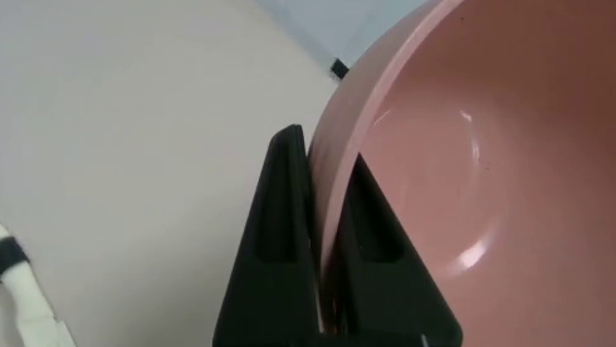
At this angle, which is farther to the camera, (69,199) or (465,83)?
(69,199)

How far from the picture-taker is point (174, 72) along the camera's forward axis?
567 millimetres

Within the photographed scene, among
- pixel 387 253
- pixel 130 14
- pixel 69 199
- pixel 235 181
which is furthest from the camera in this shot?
pixel 130 14

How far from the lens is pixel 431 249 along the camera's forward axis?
6.58 inches

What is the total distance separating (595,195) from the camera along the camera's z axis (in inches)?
6.20

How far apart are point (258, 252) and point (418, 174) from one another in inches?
3.86

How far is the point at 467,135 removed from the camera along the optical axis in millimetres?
165

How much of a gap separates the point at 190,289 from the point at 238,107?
11.74 inches

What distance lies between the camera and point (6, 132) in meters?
0.371

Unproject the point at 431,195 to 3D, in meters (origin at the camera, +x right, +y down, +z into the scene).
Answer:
(0.049, 0.009, 0.166)

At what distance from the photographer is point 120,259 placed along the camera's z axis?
1.138 feet

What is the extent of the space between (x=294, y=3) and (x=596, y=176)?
102.4 centimetres

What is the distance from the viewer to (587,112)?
15.1cm

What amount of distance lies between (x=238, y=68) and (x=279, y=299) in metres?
0.625

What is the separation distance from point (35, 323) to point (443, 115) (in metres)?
0.298

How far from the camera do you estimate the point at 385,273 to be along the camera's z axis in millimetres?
75

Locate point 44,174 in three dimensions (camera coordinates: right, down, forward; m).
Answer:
(-0.245, 0.001, 0.363)

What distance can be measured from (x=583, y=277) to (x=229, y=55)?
61.1 cm

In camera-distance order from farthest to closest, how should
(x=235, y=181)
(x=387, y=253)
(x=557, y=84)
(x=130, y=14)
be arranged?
(x=130, y=14) → (x=235, y=181) → (x=557, y=84) → (x=387, y=253)

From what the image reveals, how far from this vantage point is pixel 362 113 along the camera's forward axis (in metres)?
0.083

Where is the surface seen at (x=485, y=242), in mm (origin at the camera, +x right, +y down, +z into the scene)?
(72, 28, 171)

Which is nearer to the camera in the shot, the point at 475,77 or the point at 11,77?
the point at 475,77

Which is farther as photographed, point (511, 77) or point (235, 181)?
point (235, 181)
